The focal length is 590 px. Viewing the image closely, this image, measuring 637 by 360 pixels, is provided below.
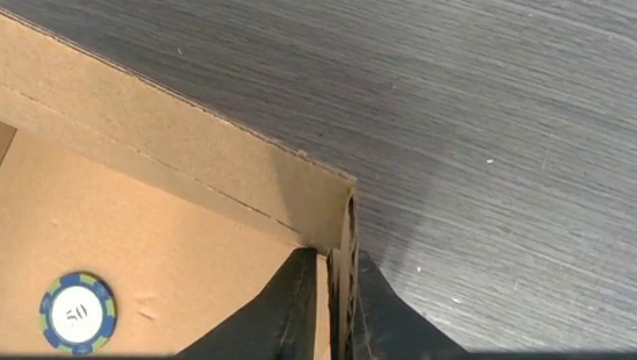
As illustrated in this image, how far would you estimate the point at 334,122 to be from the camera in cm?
27.0

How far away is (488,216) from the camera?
257 millimetres

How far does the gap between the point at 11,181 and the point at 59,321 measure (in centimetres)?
7.5

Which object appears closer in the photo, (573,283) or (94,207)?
(573,283)

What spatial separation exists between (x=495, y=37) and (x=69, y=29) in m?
0.207

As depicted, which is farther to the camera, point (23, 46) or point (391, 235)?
point (391, 235)

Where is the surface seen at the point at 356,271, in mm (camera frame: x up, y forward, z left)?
(-19, 123, -8)

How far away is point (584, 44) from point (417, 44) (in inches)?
2.77

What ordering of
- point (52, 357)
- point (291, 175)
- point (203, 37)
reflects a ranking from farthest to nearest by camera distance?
1. point (203, 37)
2. point (291, 175)
3. point (52, 357)

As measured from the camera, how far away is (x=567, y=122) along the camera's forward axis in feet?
0.814

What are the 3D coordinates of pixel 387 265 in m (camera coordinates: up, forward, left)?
(-0.039, 0.268, -0.032)

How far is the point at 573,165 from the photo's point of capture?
248 millimetres

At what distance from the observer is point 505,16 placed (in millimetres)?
251

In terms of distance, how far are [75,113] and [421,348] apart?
89 millimetres

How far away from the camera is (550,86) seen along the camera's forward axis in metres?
0.249

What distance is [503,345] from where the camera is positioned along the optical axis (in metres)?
0.259

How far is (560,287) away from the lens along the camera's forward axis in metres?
0.252

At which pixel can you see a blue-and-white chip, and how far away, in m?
(78,313), 0.293 m
